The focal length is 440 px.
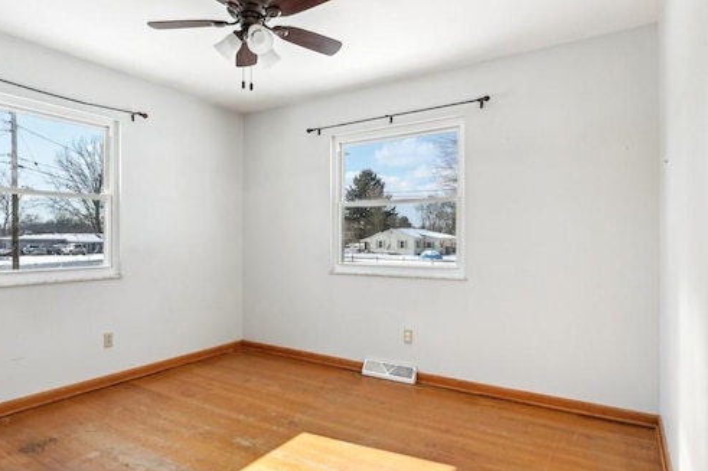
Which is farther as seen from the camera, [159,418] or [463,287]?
[463,287]

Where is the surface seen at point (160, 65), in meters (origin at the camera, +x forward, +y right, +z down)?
(3.48, -1.57, -1.37)

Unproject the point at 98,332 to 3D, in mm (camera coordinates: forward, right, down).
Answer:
(3431, -2098, 793)

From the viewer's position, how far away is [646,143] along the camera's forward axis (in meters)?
2.95

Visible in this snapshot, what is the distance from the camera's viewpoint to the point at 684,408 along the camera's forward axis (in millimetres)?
1788

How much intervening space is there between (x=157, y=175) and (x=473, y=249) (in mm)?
2872

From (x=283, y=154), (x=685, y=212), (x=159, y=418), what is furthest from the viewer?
(x=283, y=154)

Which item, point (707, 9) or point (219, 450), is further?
point (219, 450)

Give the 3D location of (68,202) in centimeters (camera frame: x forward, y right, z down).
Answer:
(335, -228, -26)

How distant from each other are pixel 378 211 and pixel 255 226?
145 centimetres

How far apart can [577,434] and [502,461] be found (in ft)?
2.24

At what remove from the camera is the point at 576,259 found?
3.15m

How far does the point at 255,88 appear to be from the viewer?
4062mm

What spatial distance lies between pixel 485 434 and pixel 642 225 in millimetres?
1686

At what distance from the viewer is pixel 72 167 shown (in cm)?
338

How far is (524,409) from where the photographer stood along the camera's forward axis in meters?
3.15

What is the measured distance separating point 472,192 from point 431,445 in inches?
76.0

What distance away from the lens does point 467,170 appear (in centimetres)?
358

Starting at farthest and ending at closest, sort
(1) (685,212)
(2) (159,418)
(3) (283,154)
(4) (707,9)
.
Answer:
1. (3) (283,154)
2. (2) (159,418)
3. (1) (685,212)
4. (4) (707,9)

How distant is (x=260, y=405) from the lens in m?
3.14

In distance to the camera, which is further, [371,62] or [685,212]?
[371,62]

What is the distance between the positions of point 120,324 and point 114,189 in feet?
3.81

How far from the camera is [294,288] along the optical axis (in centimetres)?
447
